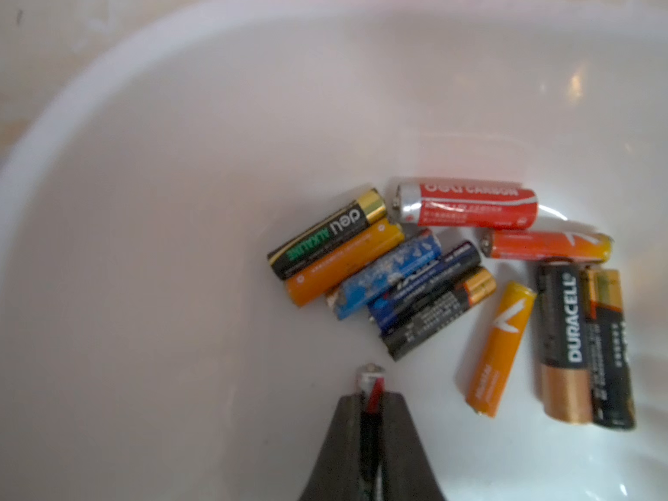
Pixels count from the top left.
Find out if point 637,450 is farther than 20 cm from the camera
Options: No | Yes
No

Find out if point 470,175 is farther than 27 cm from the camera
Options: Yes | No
No

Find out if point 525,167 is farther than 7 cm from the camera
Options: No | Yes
Yes

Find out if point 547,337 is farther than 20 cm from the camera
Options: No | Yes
No

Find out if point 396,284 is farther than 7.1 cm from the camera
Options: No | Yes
Yes

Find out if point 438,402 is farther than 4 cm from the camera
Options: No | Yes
Yes

